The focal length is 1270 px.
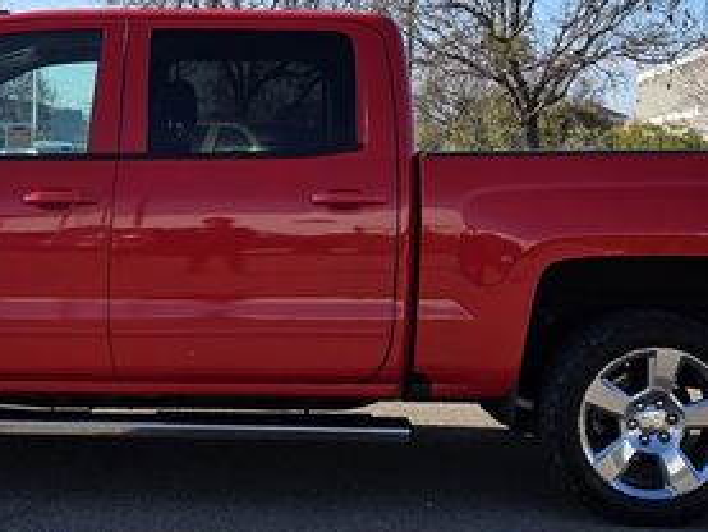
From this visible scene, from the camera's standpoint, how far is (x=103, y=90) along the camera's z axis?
5144mm

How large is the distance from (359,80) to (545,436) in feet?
5.36

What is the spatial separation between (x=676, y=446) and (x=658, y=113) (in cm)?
7720

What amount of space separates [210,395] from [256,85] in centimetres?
130

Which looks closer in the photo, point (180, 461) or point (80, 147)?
point (80, 147)

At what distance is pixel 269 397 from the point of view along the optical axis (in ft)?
17.5

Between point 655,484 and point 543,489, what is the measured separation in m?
0.62

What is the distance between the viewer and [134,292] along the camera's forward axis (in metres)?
5.03

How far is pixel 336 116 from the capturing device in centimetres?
521

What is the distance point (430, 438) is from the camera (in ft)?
22.5

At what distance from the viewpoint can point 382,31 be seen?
5.38 metres

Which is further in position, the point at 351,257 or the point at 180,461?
the point at 180,461

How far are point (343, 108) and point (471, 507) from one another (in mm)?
1763

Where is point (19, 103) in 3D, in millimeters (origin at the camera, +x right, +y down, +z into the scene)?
(-1390, -678, 5153)

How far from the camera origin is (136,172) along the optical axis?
5041mm

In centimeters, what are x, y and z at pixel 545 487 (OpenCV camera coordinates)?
(86, 101, 590)

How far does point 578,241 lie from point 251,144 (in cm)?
136

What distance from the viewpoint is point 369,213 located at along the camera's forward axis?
16.7ft

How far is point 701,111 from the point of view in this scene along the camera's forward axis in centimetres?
5085

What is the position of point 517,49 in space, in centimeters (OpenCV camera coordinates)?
(209, -280, 1689)
